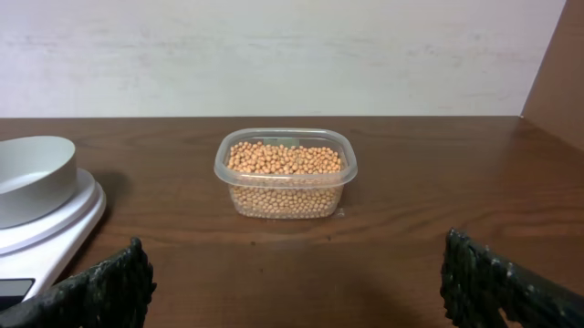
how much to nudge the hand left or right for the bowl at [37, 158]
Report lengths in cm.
Left by 27.8cm
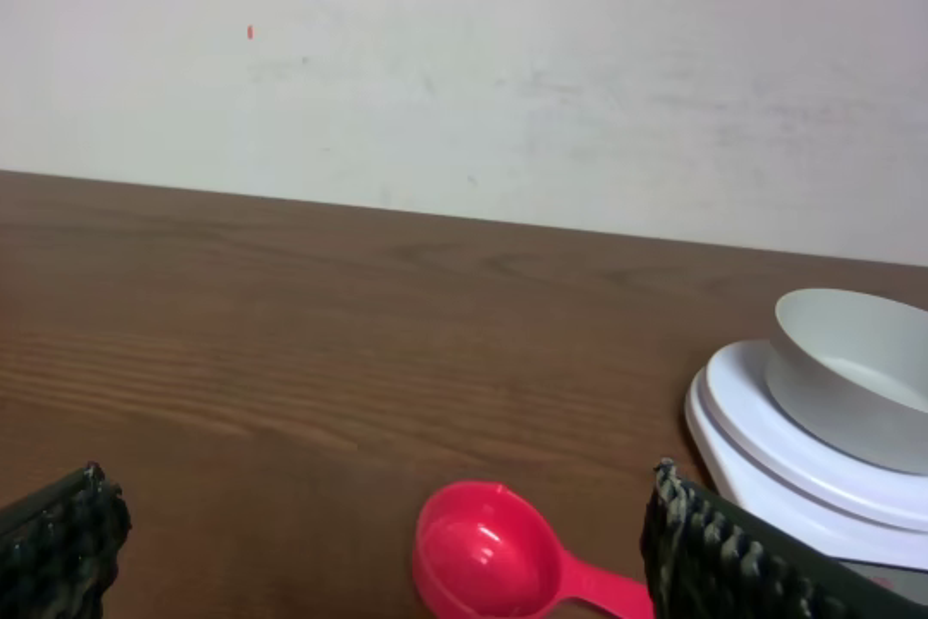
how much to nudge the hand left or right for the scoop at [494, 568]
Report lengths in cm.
Right by 4.8cm
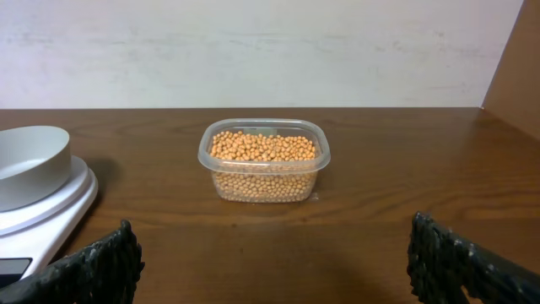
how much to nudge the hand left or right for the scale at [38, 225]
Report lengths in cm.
Left by 23.5cm
